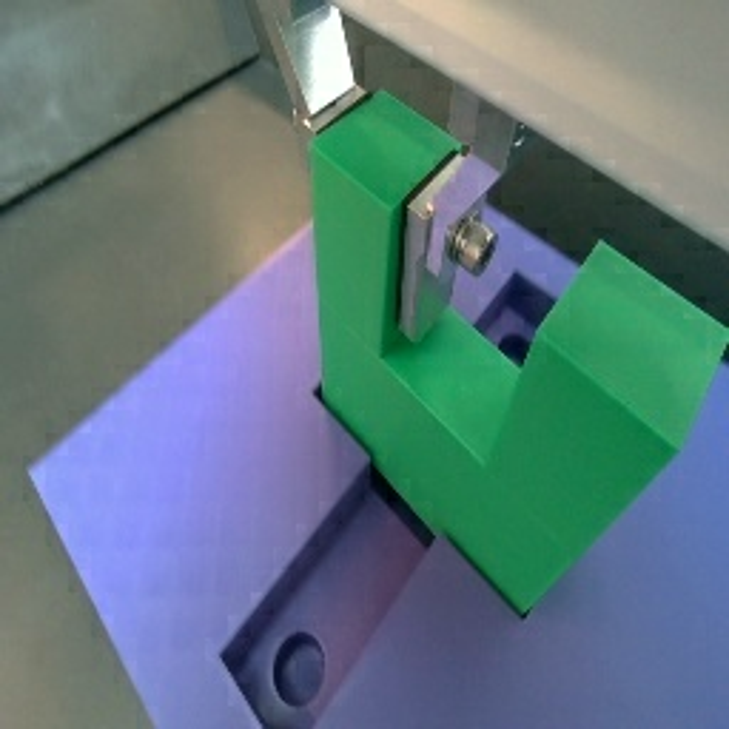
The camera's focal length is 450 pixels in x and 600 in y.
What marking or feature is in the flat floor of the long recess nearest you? A round hole
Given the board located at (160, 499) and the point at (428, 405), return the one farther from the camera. the board located at (160, 499)
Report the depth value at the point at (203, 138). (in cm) approximately 37.9 cm
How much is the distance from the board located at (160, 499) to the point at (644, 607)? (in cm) approximately 17.5 cm
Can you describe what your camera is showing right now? A green U-shaped block is held on one of its arms by metal gripper fingers, above or in a purple-blue board with recesses cut into it, on a grey surface.
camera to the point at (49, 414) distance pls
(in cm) approximately 25.3 cm
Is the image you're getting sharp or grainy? Grainy
